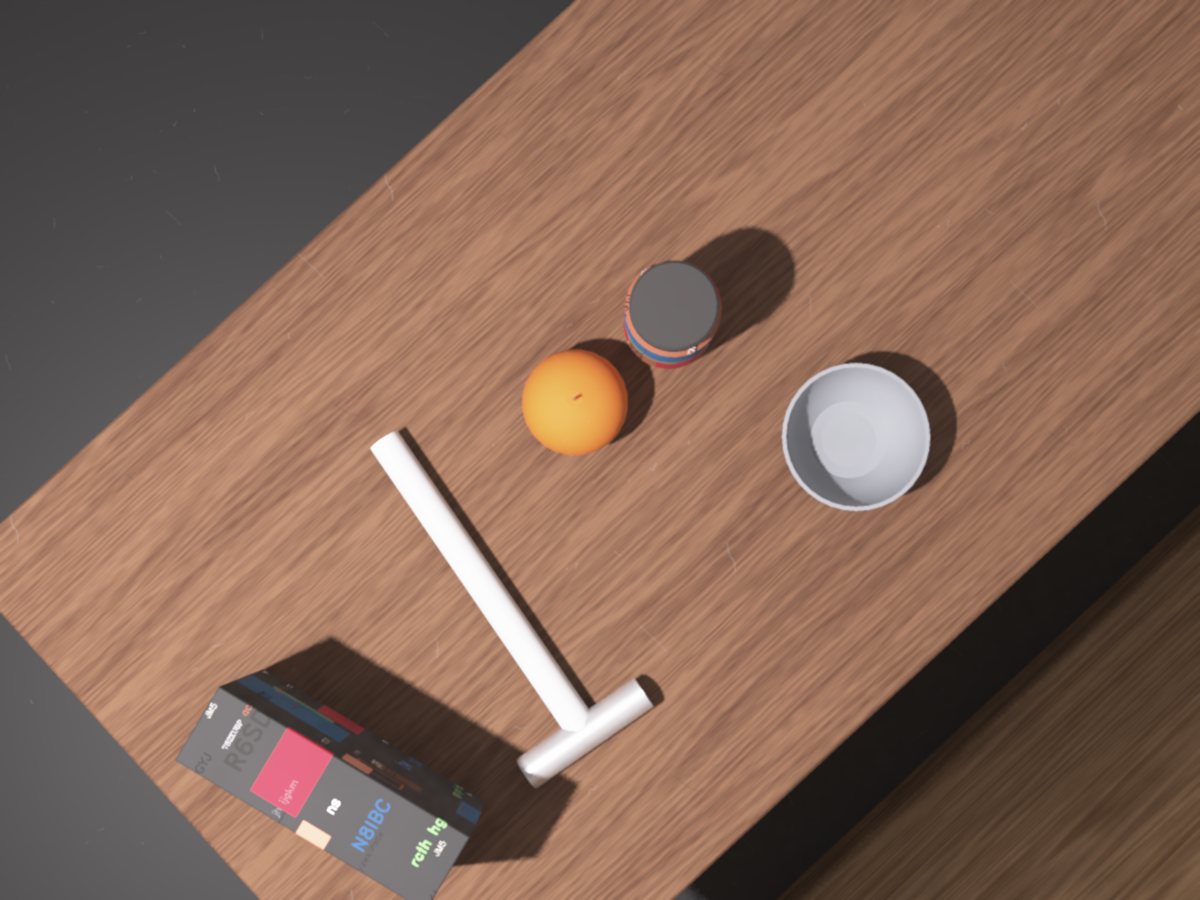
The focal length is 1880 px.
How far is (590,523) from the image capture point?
1.47m

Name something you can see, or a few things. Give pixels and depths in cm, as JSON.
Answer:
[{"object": "jar", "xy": [671, 314], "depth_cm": 134.5}, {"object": "box", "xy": [333, 783], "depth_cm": 128.8}]

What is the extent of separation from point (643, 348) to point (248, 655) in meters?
0.39

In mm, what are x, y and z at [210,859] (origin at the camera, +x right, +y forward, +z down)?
(-473, 2285, 498)

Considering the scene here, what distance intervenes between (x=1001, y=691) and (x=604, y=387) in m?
1.06

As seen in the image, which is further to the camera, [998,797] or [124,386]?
[124,386]

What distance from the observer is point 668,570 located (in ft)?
4.80

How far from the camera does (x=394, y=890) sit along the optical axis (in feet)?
4.21

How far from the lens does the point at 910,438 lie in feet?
4.74

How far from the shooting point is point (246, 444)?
146.9cm

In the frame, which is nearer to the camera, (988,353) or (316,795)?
(316,795)

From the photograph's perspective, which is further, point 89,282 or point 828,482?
point 89,282

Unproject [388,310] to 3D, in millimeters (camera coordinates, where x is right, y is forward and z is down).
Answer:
(-166, 1473, -109)

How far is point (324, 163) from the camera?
2322 millimetres

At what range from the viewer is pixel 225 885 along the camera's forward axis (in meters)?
2.28

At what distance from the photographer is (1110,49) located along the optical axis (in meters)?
1.48

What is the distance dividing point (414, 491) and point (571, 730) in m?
0.22

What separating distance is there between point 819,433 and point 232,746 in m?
0.51
